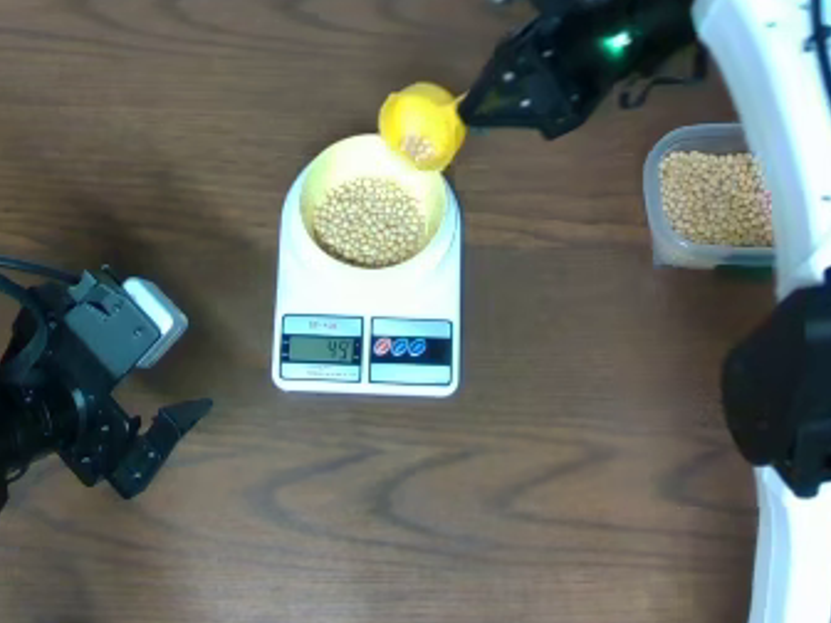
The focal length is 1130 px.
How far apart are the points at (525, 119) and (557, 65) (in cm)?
6.2
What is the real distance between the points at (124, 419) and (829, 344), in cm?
38.3
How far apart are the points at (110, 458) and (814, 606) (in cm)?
40.8
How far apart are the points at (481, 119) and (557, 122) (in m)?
0.090
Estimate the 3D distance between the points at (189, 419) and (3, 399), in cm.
11.7
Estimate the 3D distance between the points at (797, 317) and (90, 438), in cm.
40.4
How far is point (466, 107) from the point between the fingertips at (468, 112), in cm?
0.8
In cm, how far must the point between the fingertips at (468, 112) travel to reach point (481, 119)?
1.4
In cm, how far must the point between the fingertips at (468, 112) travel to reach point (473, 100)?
1.6
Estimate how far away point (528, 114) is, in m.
0.755
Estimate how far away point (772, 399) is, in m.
0.546
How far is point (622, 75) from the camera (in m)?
0.703
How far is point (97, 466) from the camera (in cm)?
69.5
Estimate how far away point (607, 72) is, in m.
0.702
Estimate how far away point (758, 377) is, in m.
0.559
